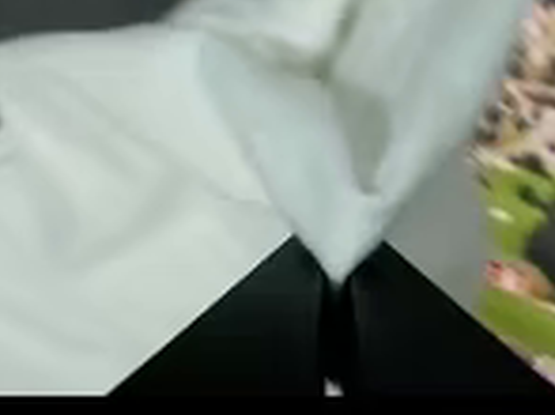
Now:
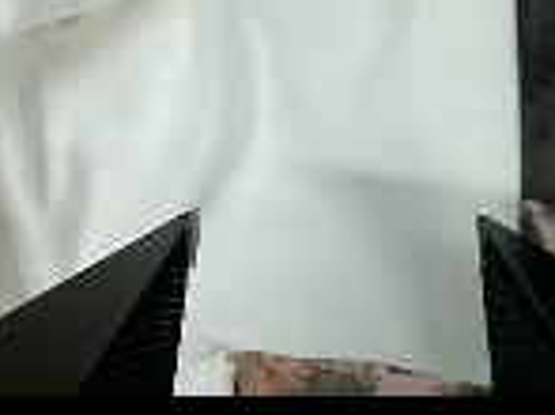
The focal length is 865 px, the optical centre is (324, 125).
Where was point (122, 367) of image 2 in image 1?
on the gripper
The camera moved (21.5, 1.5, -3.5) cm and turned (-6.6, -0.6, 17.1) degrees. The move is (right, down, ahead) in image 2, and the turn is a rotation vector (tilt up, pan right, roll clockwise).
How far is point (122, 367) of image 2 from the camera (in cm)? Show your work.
Same point in image 1: it moves with the camera, so can't triangulate
Depth ≈ 12.7 cm
